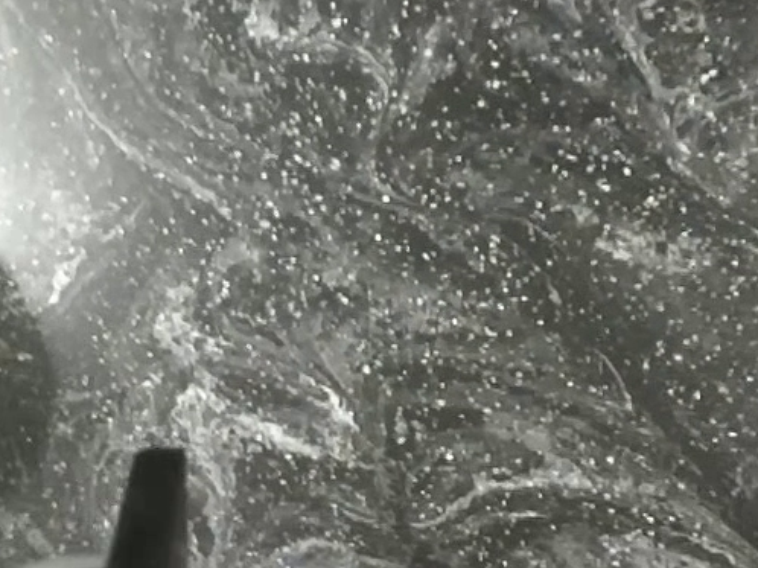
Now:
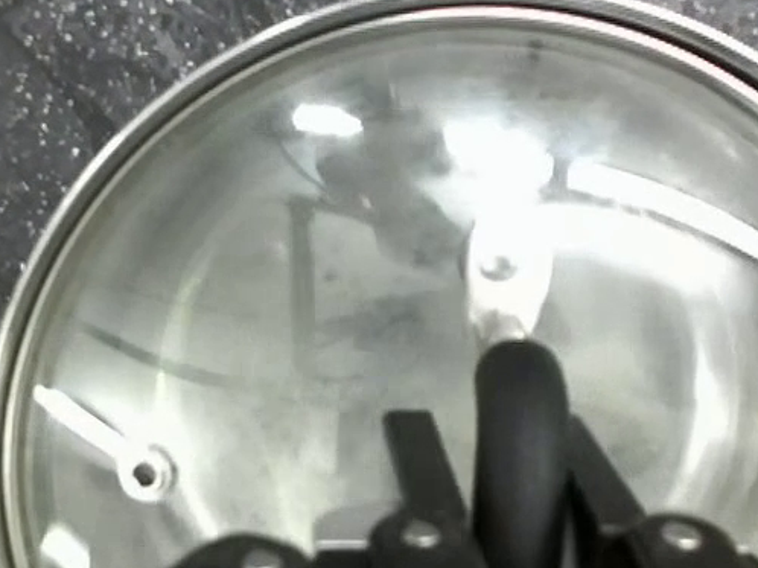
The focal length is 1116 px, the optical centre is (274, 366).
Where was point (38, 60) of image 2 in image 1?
out of view
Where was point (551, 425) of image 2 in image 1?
moved
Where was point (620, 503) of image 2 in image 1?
on the gripper
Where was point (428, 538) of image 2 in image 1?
on the gripper
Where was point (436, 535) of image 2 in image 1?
on the gripper
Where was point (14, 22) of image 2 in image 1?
out of view
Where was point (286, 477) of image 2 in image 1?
out of view
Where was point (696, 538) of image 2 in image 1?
on the gripper
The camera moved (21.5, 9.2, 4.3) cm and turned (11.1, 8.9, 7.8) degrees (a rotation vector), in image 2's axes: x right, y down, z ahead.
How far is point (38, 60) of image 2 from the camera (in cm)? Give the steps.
Same point in image 1: out of view, so can't triangulate
Depth by eye ≈ 28.8 cm
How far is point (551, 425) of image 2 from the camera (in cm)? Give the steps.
Same point in image 1: it moved, so can't triangulate
Depth by eye ≈ 15.0 cm
